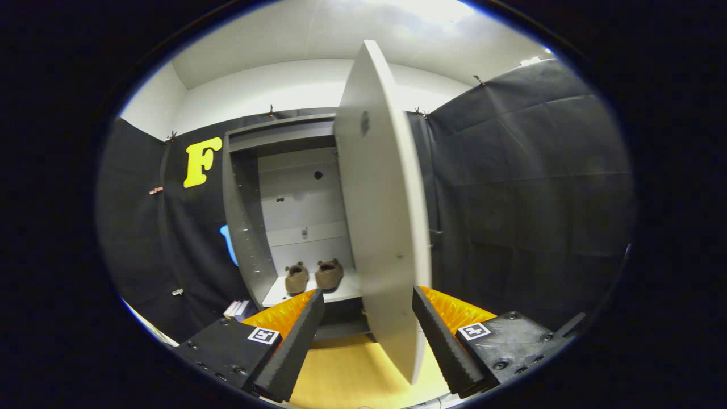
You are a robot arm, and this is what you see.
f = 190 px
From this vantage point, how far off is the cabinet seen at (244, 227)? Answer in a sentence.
The z-distance from the camera to the cabinet seen at (244, 227) is 19.4 in.
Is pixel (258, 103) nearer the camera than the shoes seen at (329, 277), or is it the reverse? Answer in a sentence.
In the depth comparison of pixel (258, 103) and the shoes seen at (329, 277), the closer one is the shoes seen at (329, 277).
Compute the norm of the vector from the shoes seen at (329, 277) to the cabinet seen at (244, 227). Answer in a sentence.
Going straight from the shoes seen at (329, 277) to the cabinet seen at (244, 227) covers 13.0 in.
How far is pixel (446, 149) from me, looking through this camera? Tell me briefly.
Measured from the camera, pixel (446, 149) is 44.5 in away.
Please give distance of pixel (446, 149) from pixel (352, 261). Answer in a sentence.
The real-world distance between pixel (446, 149) and pixel (352, 261) is approximately 40.0 in.
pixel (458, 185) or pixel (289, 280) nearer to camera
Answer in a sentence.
Pixel (458, 185) and pixel (289, 280) differ in depth, and the closer of them is pixel (289, 280).
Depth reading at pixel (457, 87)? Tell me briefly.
In camera coordinates, pixel (457, 87) has a depth of 53.9 in.
